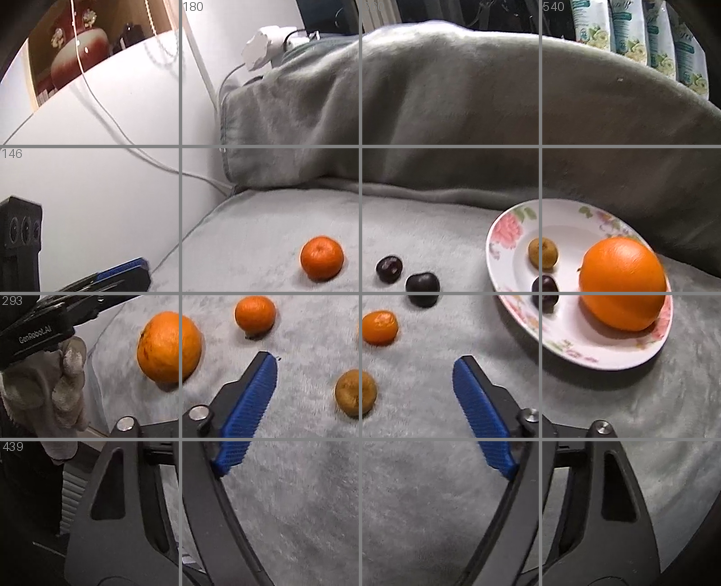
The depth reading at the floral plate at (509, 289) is 6.8 inches.
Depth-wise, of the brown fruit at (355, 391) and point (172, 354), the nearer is the brown fruit at (355, 391).
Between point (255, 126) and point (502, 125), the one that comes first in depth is point (502, 125).
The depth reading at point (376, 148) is 12.4 inches.
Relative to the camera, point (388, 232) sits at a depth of 11.2 inches.
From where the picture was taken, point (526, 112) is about 7.2 inches away.
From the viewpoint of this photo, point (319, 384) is 7.3 inches away.
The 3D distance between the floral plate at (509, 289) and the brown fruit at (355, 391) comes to 4.9 inches.
